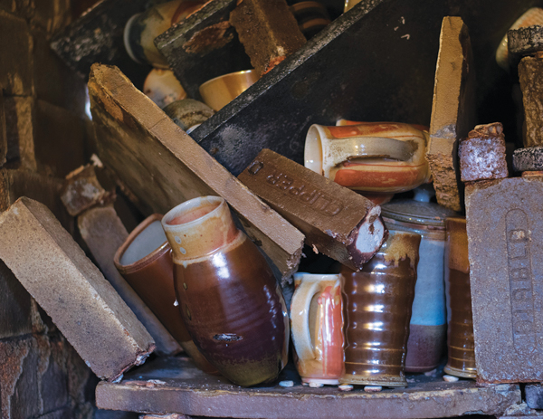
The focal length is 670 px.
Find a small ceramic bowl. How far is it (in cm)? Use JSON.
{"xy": [226, 88], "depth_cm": 92.0}
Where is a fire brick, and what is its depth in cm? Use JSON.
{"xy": [450, 110], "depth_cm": 74.5}
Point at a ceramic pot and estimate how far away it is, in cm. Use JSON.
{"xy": [227, 292], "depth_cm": 70.9}
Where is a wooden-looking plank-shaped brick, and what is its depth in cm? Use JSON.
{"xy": [176, 164], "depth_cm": 78.8}
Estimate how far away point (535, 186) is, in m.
0.707
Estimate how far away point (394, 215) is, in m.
0.782
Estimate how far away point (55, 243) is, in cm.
76.4
